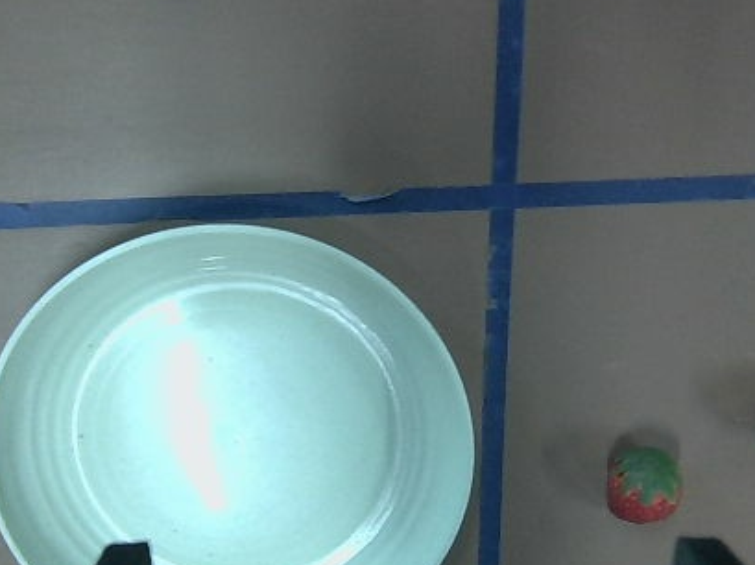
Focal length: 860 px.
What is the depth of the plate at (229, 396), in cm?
34.6
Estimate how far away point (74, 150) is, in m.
0.328
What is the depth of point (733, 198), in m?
0.343
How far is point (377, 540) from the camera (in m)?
0.378
